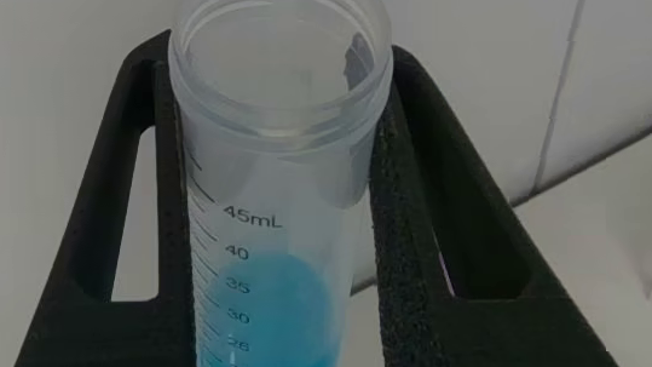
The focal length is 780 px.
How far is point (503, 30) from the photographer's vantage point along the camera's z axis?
468mm

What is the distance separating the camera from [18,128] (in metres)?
0.307

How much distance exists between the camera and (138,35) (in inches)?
12.35

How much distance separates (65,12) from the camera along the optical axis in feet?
0.940

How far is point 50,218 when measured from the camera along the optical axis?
34.6 centimetres

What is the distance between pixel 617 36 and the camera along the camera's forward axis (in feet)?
1.782

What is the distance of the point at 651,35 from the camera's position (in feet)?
1.855
